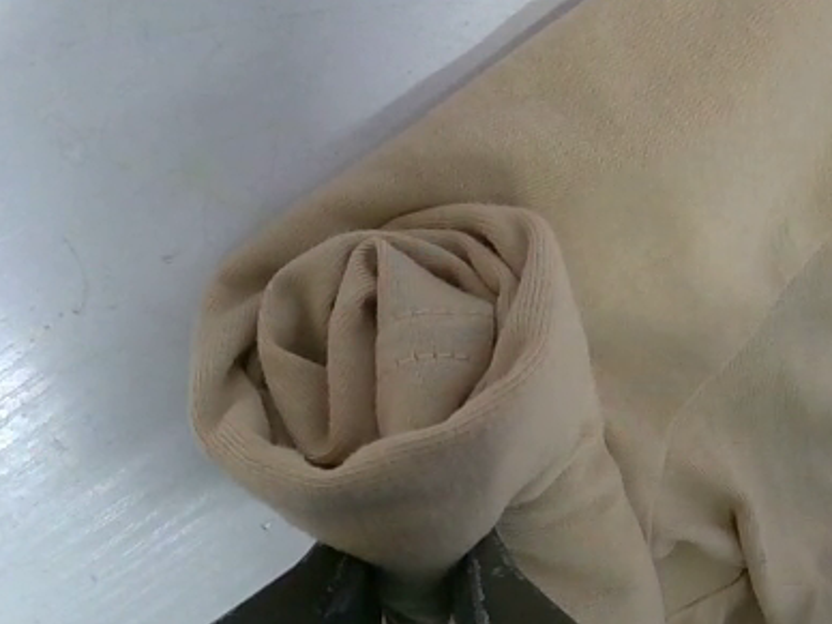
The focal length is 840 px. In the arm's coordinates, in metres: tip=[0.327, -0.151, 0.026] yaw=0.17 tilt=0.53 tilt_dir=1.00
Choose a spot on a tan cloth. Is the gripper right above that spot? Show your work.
Tan cloth: pixel (813, 176)
Going straight down, the gripper lands at: (396, 475)
Error right in the image ≈ 0.082 m
Error up in the image ≈ 0.052 m
Image right, in the arm's axes = (cos(yaw), sin(yaw)) = (cos(0.17), sin(0.17)) = (0.986, 0.169)
Image up, in the arm's axes = (-sin(yaw), cos(yaw)) = (-0.169, 0.986)
Move = error right · image right + error up · image up = 0.082 · (0.986, 0.169) + 0.052 · (-0.169, 0.986) = (0.072, 0.065) m
Target = tip + move = (0.327, -0.151) + (0.072, 0.065) = (0.399, -0.086) m
Distance to move = √(0.072² + 0.065²) = 0.097 m
Lined up (within 0.02 m)? 0.097 ≥ 0.02, so no
